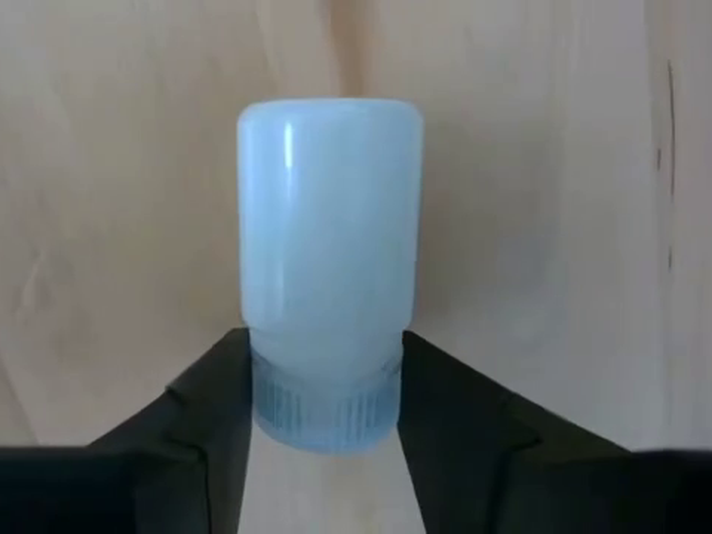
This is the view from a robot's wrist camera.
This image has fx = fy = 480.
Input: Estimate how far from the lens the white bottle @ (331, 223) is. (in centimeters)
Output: Approximately 8.2 centimetres
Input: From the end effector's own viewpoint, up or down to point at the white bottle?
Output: Up
